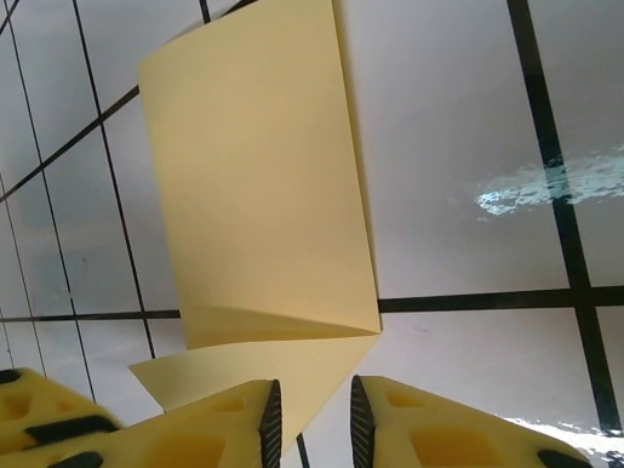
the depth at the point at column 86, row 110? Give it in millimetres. Estimated at 245mm.
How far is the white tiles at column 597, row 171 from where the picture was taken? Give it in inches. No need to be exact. About 4in.
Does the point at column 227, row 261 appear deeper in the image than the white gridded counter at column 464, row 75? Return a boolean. True
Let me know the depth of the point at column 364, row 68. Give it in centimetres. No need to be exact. Close to 12cm.
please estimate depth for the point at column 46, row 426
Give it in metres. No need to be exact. Close to 0.13m.
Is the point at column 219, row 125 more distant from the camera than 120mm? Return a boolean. True
